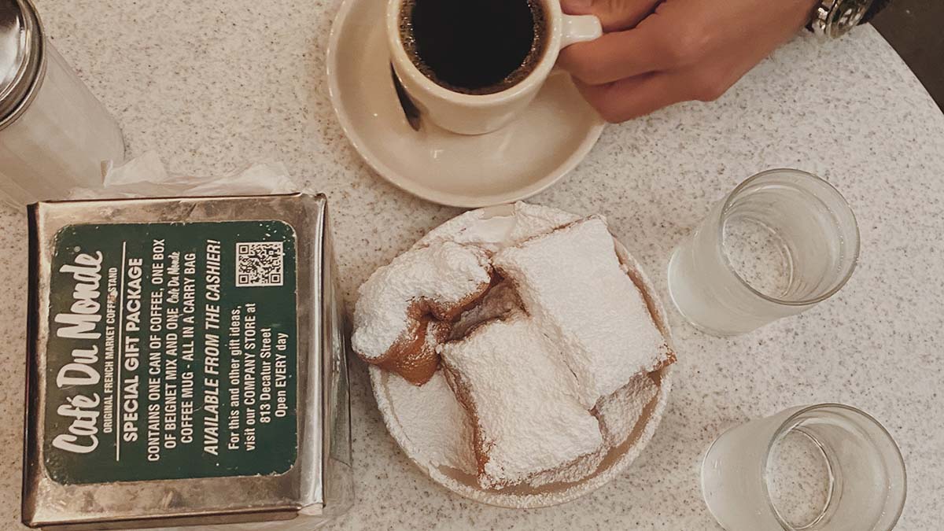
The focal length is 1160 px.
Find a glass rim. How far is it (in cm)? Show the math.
Position in the image: (754, 289)
Opposite edges: (731, 191), (844, 285)
Size in pixels = sqrt((844 - 731)^2 + (285 - 191)^2) = 147 px
True size: about 6.6 cm
Distance from the camera = focal length * true size / size in pixels = 1160 * 6.6 / 147 = 52.1 cm
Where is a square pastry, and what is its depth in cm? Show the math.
Position in the image: (587, 306)
Opposite edges: (538, 236), (634, 374)
Size in pixels = sqrt((634 - 538)^2 + (374 - 236)^2) = 168 px
True size: about 7.3 cm
Distance from the camera = focal length * true size / size in pixels = 1160 * 7.3 / 168 = 50.4 cm
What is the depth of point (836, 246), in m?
0.544
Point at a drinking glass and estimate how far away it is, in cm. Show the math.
Position in the image: (805, 473)
Opposite edges: (702, 475), (903, 470)
Size in pixels = sqrt((903 - 702)^2 + (475 - 470)^2) = 201 px
True size: about 9.3 cm
Distance from the camera = focal length * true size / size in pixels = 1160 * 9.3 / 201 = 53.7 cm
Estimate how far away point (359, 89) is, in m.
0.565
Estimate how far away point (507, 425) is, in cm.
48.9
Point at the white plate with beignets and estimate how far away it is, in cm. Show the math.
Position in the image: (516, 353)
Opposite edges: (366, 282), (658, 422)
Size in pixels = sqrt((658 - 366)^2 + (422 - 282)^2) = 324 px
True size: about 14.1 cm
Distance from the camera = focal length * true size / size in pixels = 1160 * 14.1 / 324 = 50.5 cm
